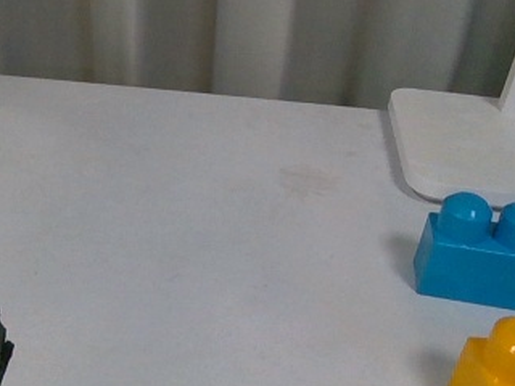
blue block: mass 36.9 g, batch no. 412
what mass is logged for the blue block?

36.9 g

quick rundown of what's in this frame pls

A pale tabletop with a blue toy block and part of an orange-yellow one at the right, a white flat piece with rounded corners behind them, a grey curtain-like backdrop, and a bit of something black at the lower left edge.

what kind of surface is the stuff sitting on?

It's a plain, light-coloured flat surface with a faint smudge on it.

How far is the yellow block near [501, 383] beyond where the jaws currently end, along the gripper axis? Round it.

12 cm

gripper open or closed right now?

Can't tell from this view

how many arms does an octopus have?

An octopus has eight arms.

